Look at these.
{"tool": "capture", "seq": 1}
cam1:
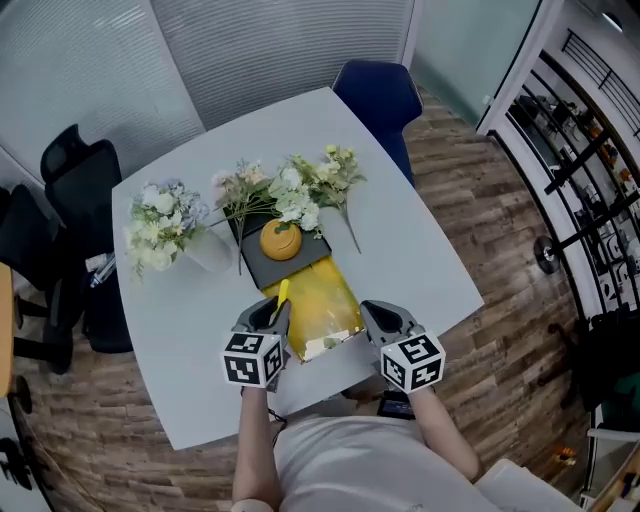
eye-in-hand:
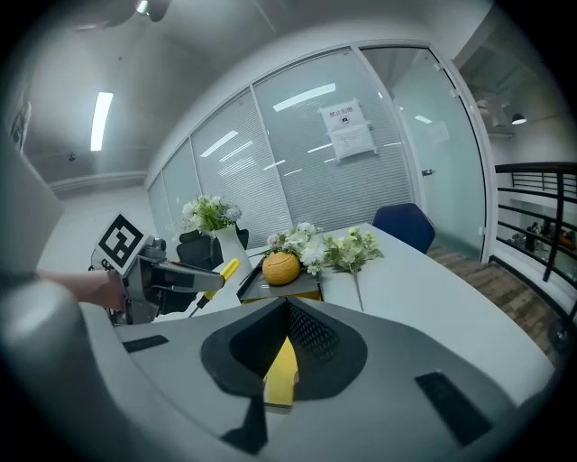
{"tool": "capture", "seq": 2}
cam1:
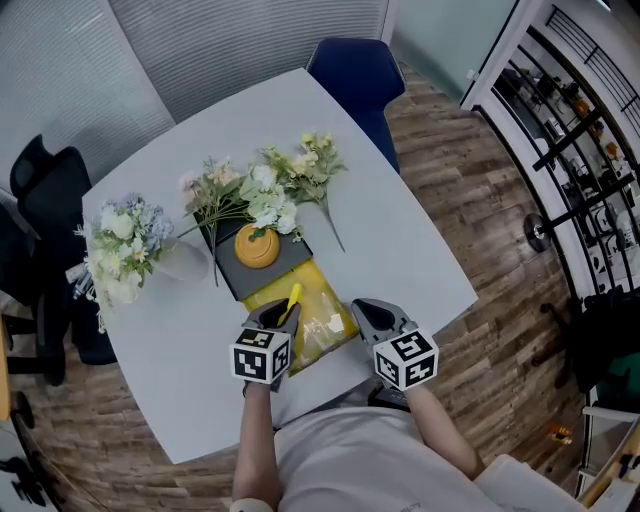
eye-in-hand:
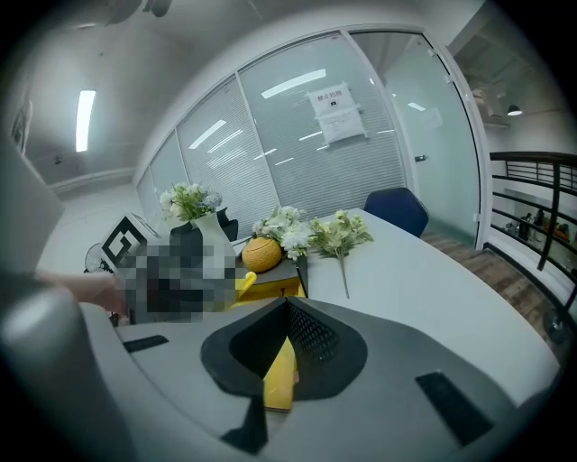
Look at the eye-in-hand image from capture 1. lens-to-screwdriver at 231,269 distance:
217 millimeters
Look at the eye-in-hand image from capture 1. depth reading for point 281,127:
1071 millimeters
